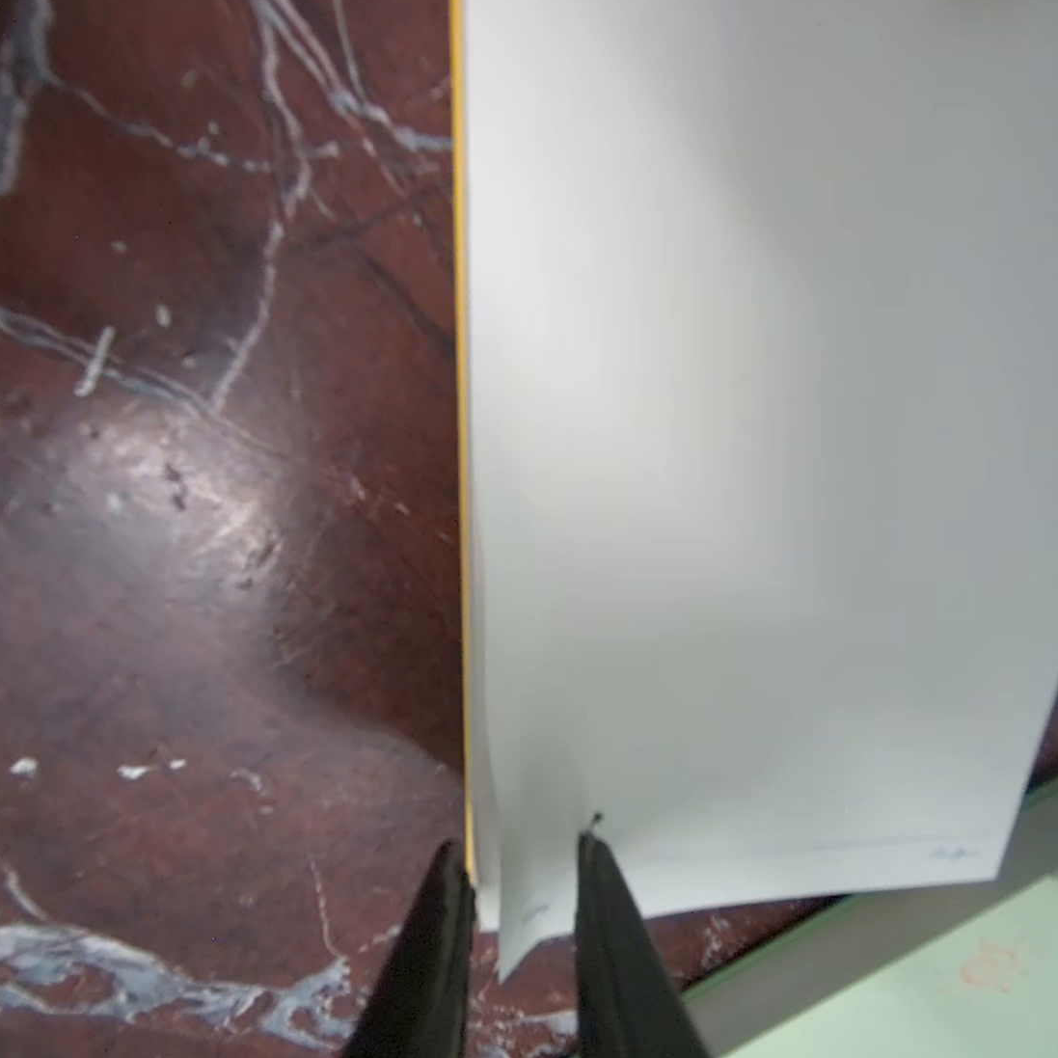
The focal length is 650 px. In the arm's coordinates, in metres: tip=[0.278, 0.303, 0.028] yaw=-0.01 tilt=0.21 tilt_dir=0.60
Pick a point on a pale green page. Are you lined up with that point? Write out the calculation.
Pale green page: at (989, 1012)
Going straight down, the gripper lands at: (511, 803)
Offset right in the image ≈ 0.094 m
Offset up in the image ≈ -0.052 m
Image right, in the arm's axes = (cos(yaw), sin(yaw)) = (cos(-0.01), sin(-0.01)) = (1.000, -0.010)
Image up, in the arm's axes = (-sin(yaw), cos(yaw)) = (0.010, 1.000)
Move = offset right · image right + offset up · image up = 0.094 · (1.000, -0.010) + (-0.052) · (0.010, 1.000) = (0.093, -0.053) m
Target = tip + move = (0.278, 0.303) + (0.093, -0.053) = (0.371, 0.250) m
Length of the move = √(0.093² + (-0.053)²) = 0.107 m
Lined up (within 0.02 m)? 0.107 ≥ 0.02, so no
